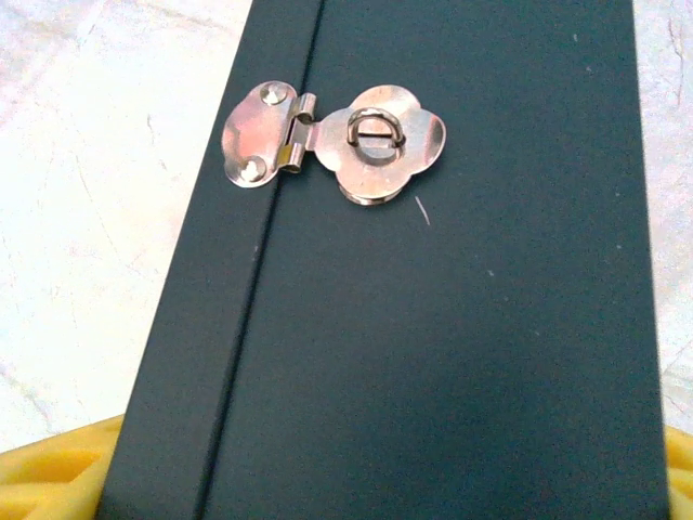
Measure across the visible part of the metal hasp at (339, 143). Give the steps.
Actual size ≈ 3.8 cm
Endpoints: (222, 139), (441, 148)
Size in pixels = √((441 − 222)² + (148 − 139)²) = 219 px
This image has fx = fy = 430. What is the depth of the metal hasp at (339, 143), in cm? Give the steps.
Distance from the camera = focal length × actual size ÷ size in pixels = 430 × 3.8 ÷ 219 = 7.5 cm
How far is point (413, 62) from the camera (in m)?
0.08
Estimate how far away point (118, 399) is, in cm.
20.8
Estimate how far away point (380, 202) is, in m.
0.07
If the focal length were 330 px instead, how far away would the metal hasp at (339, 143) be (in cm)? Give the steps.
Distance from the camera = focal length × actual size ÷ size in pixels = 330 × 3.8 ÷ 219 = 5.7 cm
